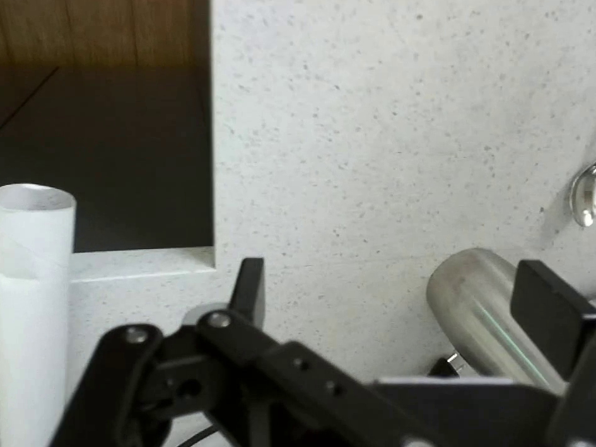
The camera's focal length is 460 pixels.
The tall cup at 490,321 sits 373 millimetres from the camera.
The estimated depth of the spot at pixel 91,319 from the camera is 362 millimetres.
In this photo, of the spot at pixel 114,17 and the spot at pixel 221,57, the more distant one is the spot at pixel 114,17.
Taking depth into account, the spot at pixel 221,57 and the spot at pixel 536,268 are 221 millimetres apart.
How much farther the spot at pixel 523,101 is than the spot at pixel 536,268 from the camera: 207 millimetres.
